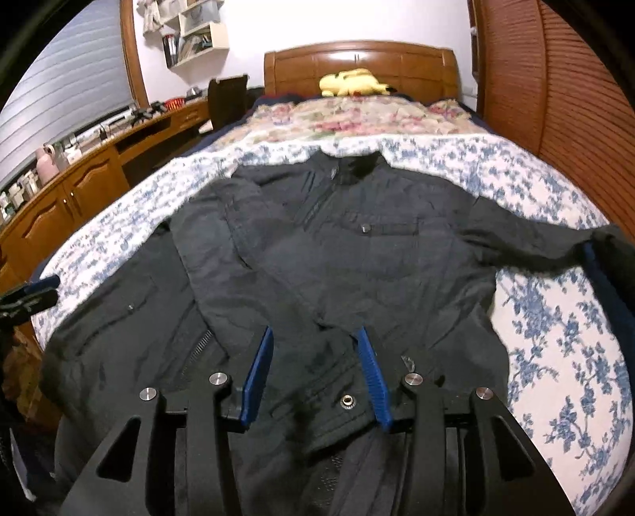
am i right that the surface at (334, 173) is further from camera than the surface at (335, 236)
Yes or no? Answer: yes
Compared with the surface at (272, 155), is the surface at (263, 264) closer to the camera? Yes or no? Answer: yes
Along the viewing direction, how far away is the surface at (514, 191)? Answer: about 32.4 cm
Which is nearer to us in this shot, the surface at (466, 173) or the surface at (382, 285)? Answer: the surface at (382, 285)
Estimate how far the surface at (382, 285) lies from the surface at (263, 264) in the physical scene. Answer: about 12.4 cm
